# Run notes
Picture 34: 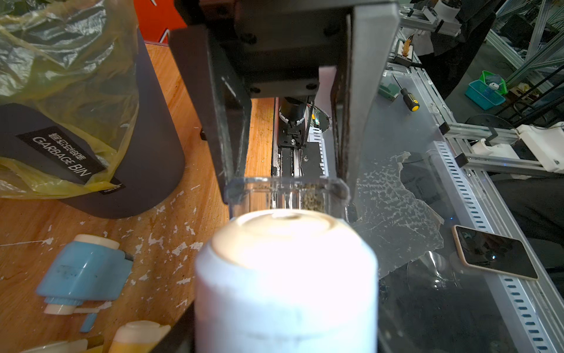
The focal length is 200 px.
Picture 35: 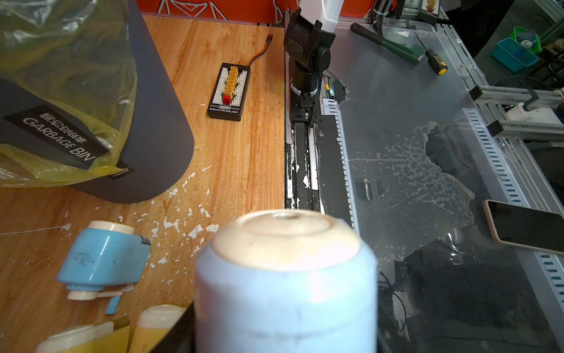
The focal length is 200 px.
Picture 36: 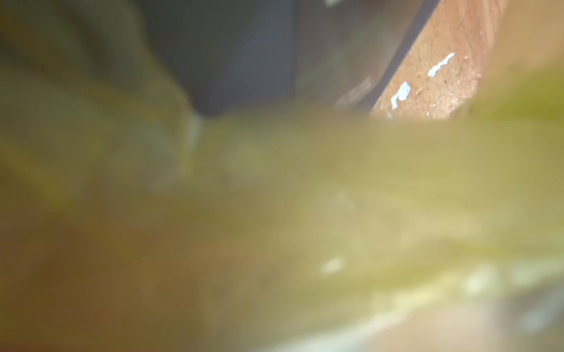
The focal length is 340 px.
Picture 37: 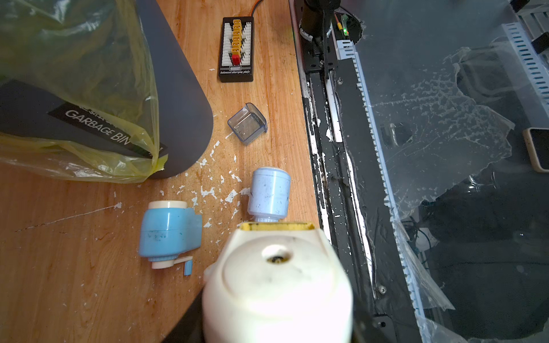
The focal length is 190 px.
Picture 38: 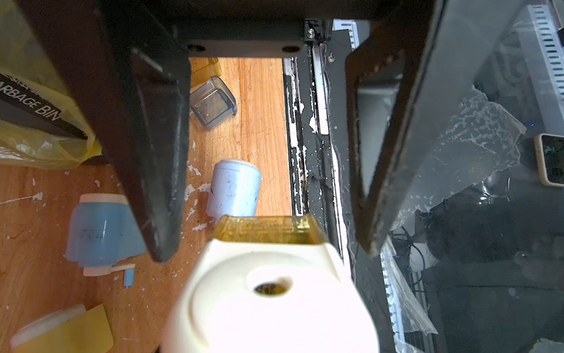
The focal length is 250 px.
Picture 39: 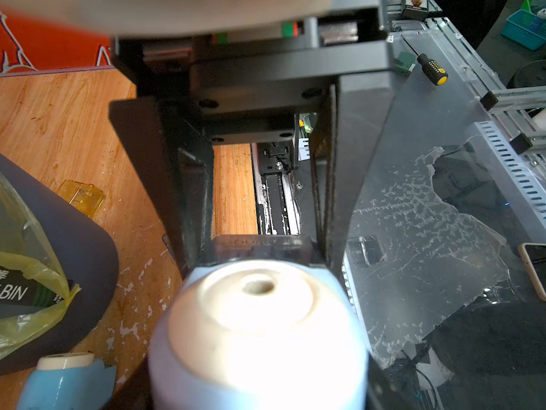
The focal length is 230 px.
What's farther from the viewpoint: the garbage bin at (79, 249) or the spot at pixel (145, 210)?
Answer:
The spot at pixel (145, 210).
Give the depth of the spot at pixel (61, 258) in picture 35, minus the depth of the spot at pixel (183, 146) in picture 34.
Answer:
-14.3 cm.
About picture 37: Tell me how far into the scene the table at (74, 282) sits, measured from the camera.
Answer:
30.3 cm.
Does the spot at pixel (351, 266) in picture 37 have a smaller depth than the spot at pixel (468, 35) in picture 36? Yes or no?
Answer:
No.
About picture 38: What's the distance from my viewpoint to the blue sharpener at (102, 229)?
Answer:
25.1 cm.
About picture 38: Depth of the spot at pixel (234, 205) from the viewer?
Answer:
26.7 cm.
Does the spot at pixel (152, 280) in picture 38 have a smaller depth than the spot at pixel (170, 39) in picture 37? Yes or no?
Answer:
No.
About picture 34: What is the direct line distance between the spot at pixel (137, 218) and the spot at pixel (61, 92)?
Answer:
25.1 cm.
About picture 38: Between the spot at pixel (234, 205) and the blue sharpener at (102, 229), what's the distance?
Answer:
13.7 cm.
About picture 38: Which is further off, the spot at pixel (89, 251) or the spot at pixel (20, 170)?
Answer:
The spot at pixel (20, 170).
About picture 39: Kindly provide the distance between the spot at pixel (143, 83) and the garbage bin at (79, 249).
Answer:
23.2 cm.
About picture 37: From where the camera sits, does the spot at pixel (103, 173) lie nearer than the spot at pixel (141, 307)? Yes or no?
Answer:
Yes.
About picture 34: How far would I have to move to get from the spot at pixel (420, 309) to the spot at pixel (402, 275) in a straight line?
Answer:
5.3 cm.
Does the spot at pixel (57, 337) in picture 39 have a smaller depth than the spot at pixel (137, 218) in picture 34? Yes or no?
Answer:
Yes.
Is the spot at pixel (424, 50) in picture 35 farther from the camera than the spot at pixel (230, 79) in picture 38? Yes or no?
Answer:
Yes.
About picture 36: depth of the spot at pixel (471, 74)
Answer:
18.6 cm.
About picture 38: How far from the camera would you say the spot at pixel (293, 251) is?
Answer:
7.5 cm.
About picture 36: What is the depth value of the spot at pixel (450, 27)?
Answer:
19.2 cm.
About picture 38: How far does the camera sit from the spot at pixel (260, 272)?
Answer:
6.5 cm.
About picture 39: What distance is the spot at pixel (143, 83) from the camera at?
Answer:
7.9 cm.
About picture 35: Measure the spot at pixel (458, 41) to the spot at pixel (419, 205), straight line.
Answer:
61.2 cm.
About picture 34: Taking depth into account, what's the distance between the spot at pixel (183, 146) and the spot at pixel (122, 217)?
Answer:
16.8 cm.
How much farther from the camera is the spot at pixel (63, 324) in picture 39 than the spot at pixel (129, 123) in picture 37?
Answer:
7.1 cm.
